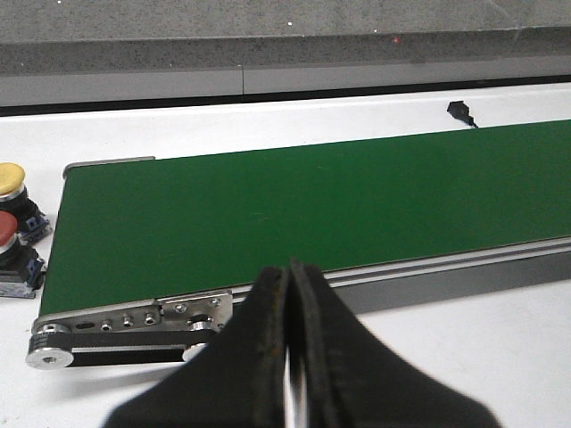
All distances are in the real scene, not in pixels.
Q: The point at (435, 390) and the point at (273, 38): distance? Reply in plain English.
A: A string stretched from the point at (435, 390) to the point at (273, 38) would measure 53.6 centimetres.
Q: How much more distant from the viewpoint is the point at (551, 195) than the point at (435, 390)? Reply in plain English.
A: The point at (551, 195) sits deeper in the scene than the point at (435, 390), by 35.7 centimetres.
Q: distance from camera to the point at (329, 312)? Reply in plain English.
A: The camera sees the point at (329, 312) at a depth of 8.6 centimetres.
